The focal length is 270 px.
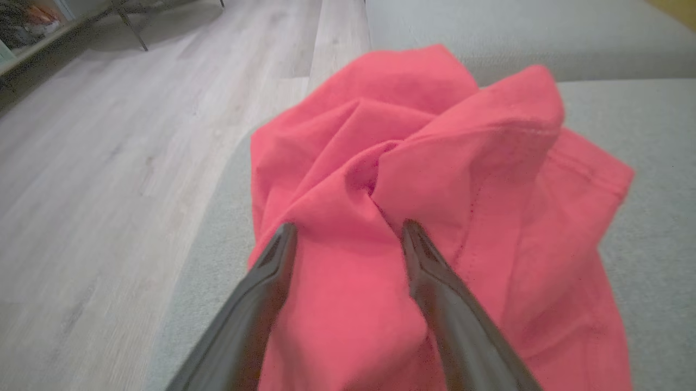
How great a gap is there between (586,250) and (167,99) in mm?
1384

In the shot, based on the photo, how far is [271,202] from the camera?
118mm

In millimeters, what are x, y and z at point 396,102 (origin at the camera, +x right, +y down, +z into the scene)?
(20, -44, 111)

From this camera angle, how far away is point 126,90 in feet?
3.85

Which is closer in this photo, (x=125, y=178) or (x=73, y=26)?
(x=125, y=178)

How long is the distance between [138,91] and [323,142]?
1493 mm

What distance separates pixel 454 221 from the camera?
0.09m

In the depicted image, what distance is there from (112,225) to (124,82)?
0.93 meters

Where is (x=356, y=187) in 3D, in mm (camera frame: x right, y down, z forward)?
(3, -7, 98)

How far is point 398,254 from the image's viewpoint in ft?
0.31

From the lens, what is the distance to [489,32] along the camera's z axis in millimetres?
431

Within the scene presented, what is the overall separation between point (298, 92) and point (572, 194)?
41.71 inches

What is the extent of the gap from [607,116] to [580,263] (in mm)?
241

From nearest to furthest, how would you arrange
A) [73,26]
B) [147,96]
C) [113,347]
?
[113,347]
[147,96]
[73,26]

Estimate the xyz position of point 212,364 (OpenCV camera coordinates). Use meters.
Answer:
(-0.029, 0.034, 0.056)

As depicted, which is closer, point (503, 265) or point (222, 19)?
point (503, 265)

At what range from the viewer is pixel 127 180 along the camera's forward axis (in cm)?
81.1

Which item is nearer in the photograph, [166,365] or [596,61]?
[166,365]

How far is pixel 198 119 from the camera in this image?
0.97 metres

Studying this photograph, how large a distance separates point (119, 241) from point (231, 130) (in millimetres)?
472

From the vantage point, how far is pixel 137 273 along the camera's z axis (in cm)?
61.6

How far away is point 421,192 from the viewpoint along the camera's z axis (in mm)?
90

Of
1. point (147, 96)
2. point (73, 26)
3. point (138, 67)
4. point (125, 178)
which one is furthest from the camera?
point (73, 26)
